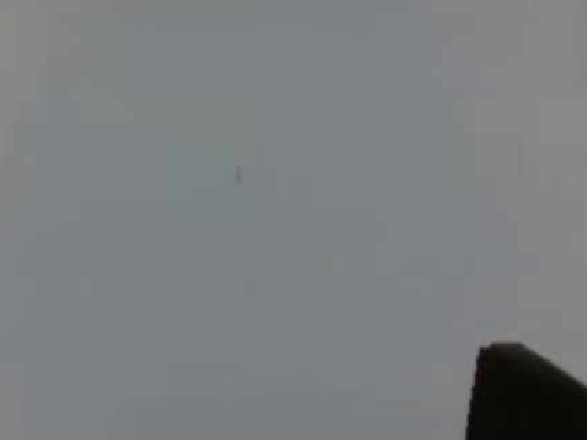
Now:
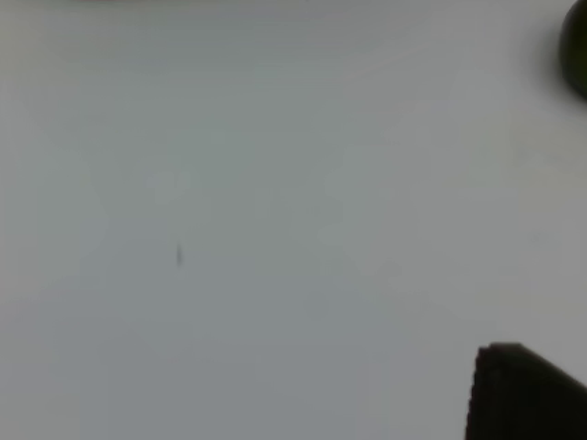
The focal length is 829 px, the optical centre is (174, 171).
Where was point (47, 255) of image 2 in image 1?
[119, 168]
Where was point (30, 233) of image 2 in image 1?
[103, 147]
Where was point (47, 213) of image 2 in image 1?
[118, 127]
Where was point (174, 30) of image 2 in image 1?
out of view
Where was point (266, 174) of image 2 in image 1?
[330, 89]
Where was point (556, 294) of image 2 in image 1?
out of view
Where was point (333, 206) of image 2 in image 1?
[396, 120]
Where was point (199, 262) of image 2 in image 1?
[263, 175]
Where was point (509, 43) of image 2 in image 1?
out of view
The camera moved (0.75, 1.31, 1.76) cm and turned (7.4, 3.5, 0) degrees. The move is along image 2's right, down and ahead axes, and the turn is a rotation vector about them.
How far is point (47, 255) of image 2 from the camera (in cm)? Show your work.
Match in image 1: (119, 168)
Lens distortion: small
With the camera's turn undone = (119, 168) rotated by (-7.4, -3.5, 0) degrees = (67, 276)
Shift in y = 276 - 255 = 21 px
Pixels from centre = 276 - 171 = 105 px
Depth = (focal length * move down - pixels from centre * move ahead) / shift = (829 * 1.31 - 105 * 1.76) / 21 = (1085.99 - 184.8) / 21 = 901.19 / 21 = 42.9 cm
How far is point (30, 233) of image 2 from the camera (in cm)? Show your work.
Match in image 1: (103, 147)
Lens distortion: small
With the camera's turn undone = (103, 147) rotated by (-7.4, -3.5, 0) degrees = (51, 255)
Shift in y = 255 - 233 = 22 px
Pixels from centre = 255 - 171 = 84 px
Depth = (focal length * move down - pixels from centre * move ahead) / shift = (829 * 1.31 - 84 * 1.76) / 22 = (1085.99 - 147.84) / 22 = 938.15 / 22 = 42.6 cm
